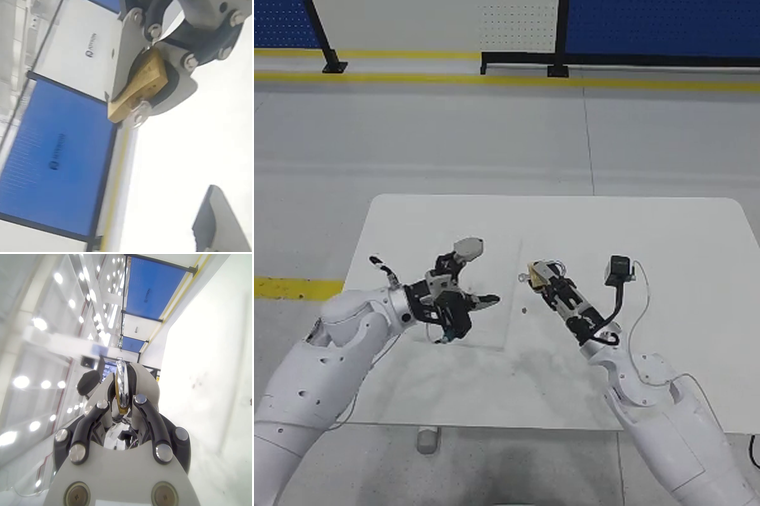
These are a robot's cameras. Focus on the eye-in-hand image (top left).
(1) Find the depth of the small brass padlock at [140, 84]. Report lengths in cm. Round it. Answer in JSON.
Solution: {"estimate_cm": 15}
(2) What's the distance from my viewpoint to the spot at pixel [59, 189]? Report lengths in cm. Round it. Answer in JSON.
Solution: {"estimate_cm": 213}
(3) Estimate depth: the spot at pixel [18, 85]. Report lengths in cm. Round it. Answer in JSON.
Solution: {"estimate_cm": 571}
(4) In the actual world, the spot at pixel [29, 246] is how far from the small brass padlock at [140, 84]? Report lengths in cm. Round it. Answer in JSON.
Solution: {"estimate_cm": 210}
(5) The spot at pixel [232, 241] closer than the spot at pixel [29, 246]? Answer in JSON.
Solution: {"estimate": true}
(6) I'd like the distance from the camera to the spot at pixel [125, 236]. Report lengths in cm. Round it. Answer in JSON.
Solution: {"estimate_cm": 48}
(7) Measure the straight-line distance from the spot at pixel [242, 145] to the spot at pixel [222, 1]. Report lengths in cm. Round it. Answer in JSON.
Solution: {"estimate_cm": 22}
